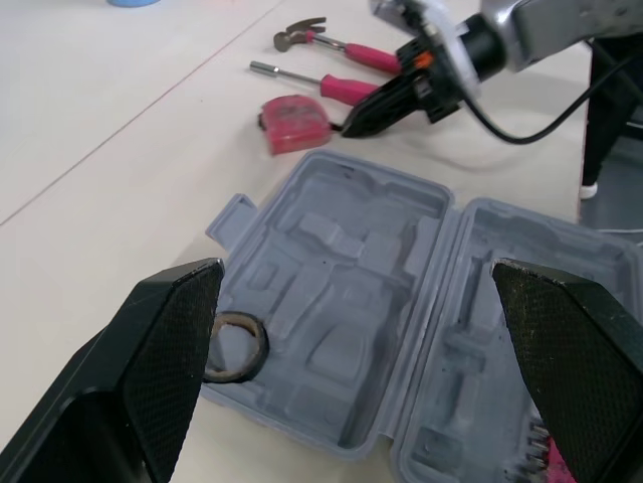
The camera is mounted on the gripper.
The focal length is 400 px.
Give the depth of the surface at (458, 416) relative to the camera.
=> around 20.4 cm
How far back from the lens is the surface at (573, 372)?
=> around 7.0 cm
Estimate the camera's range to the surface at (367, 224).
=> around 28.7 cm
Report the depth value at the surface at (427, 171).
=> around 32.5 cm
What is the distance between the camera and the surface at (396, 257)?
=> around 26.6 cm
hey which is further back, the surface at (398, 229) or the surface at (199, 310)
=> the surface at (398, 229)
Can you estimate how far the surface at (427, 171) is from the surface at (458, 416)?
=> around 19.2 cm
